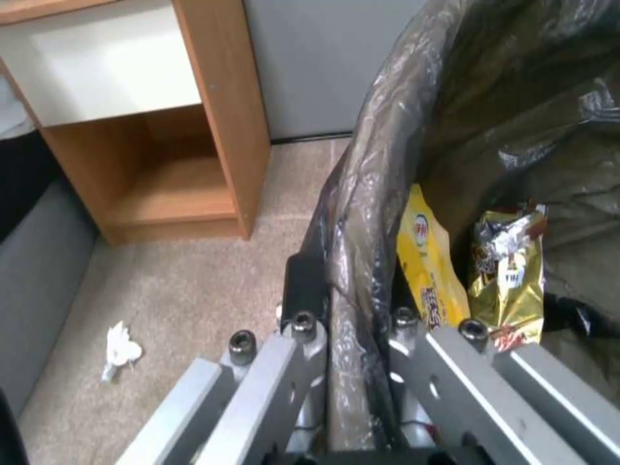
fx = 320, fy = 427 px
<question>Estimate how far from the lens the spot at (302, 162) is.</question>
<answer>Approx. 37.0 inches</answer>
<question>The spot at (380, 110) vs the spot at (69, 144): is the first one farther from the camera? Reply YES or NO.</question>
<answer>NO</answer>
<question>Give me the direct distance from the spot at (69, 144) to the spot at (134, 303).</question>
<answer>Approx. 12.4 inches</answer>
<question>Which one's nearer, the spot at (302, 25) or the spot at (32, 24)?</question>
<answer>The spot at (32, 24)</answer>
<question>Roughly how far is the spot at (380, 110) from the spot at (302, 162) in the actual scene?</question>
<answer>Approx. 32.9 inches</answer>
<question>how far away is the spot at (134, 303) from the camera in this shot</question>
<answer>Approx. 29.3 inches</answer>
